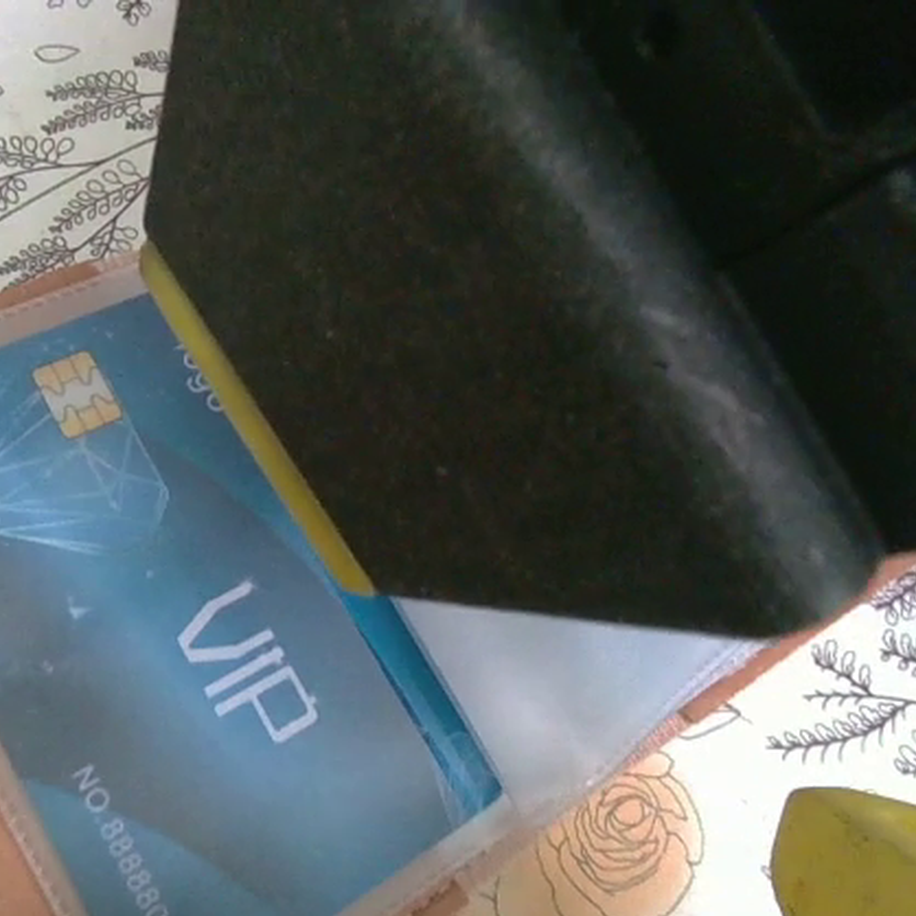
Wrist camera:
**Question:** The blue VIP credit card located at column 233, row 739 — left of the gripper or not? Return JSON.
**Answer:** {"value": true}

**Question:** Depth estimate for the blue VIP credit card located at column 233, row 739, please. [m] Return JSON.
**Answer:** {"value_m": 0.111}

